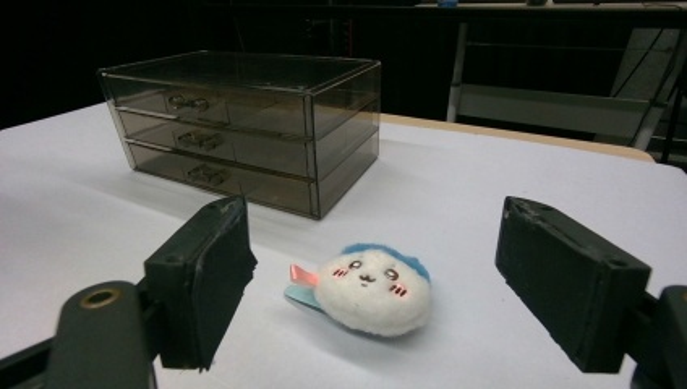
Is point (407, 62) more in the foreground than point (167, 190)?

Nope.

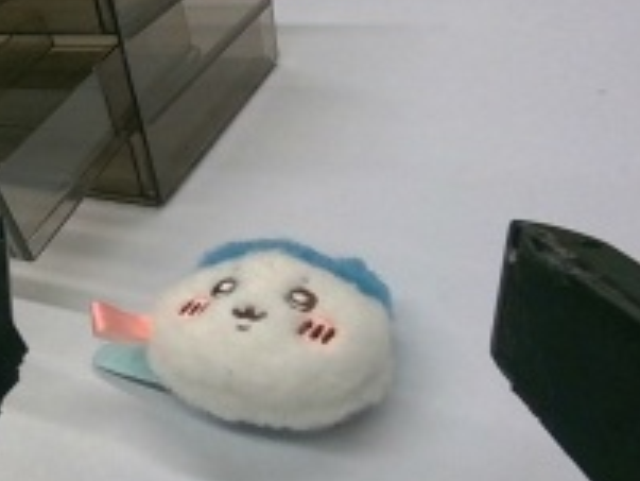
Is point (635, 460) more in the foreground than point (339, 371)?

Yep.

